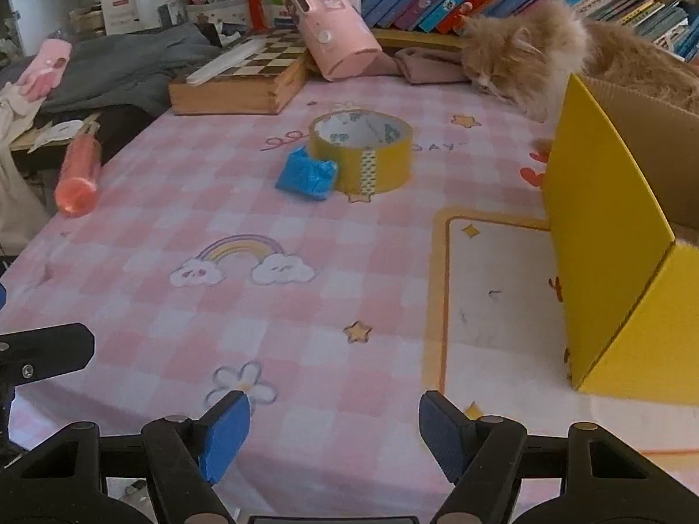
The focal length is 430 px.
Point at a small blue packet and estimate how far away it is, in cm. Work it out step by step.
Location: (307, 174)
Edge pixels: (284, 164), (334, 186)
Size in the image = sqrt((334 - 284)^2 + (186 - 164)^2) = 55 px
Actual size: about 4.4 cm
Distance from the camera = focal length * actual size / size in the image = 430 * 4.4 / 55 = 34.4 cm
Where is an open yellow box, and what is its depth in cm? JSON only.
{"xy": [634, 282], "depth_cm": 16.4}
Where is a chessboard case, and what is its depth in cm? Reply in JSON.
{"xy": [245, 75], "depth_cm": 44.6}
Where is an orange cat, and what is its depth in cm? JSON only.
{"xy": [565, 57], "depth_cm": 40.5}
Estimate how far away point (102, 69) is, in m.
0.51
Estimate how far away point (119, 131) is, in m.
0.46
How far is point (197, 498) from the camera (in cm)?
6.2
